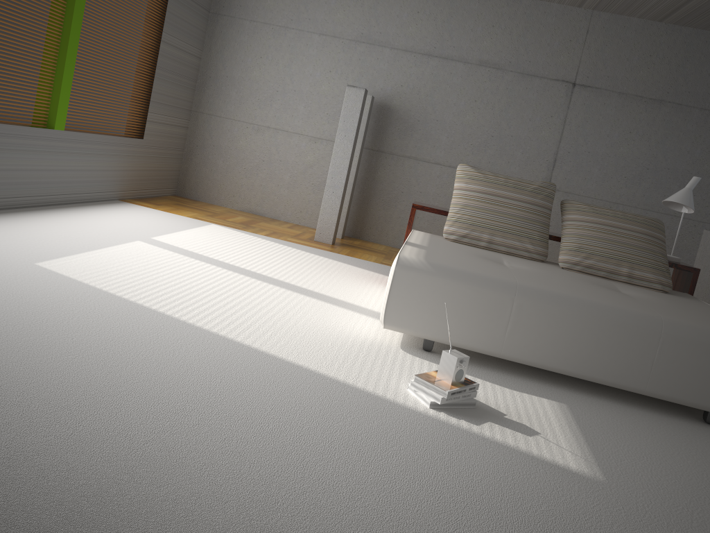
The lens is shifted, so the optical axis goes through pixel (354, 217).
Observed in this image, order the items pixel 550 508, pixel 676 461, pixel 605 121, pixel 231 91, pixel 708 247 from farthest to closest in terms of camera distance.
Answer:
pixel 231 91 → pixel 605 121 → pixel 708 247 → pixel 676 461 → pixel 550 508

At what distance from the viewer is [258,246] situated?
5602mm

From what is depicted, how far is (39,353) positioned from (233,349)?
0.83 metres

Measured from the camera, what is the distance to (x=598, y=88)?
6.95 m

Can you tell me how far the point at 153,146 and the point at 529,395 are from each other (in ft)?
17.1

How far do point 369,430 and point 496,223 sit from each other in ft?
8.44

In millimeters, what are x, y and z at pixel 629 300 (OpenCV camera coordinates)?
(1605, 487, 3578)

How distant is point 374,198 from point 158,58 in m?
2.89

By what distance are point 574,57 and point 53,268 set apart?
584 cm

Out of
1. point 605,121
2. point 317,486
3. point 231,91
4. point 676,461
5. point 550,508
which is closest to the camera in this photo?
point 317,486

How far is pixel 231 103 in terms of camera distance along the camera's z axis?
7.59m

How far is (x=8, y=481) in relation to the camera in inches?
62.4

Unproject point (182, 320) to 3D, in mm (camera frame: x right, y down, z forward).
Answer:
(-879, 525, 3113)

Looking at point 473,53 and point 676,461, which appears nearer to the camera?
point 676,461

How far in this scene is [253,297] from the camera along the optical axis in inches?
151

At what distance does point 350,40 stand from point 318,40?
389mm

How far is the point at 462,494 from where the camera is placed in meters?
2.02

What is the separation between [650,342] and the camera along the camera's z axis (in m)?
3.24

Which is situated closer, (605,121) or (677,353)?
(677,353)

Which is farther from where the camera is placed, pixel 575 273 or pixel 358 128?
pixel 358 128

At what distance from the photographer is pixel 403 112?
729 cm

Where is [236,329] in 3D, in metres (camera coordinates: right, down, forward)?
(-0.61, 0.58, 3.17)

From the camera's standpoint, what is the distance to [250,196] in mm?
7647
